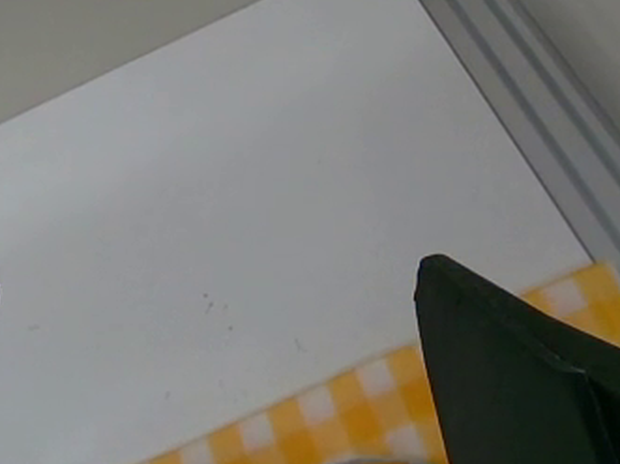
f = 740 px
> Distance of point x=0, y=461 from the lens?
Measured from the camera, point x=0, y=461 is 61 cm away.
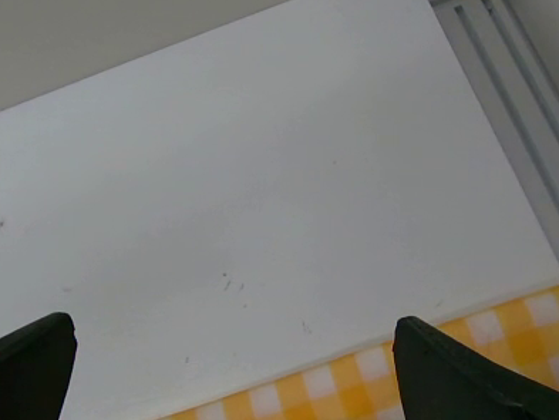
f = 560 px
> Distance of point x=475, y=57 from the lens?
Measured from the camera, point x=475, y=57 is 61 cm away.
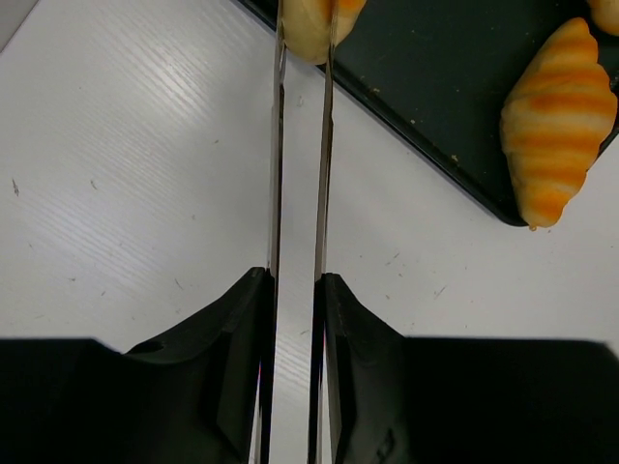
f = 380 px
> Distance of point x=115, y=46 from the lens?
Measured from the camera, point x=115, y=46 is 24 cm away.
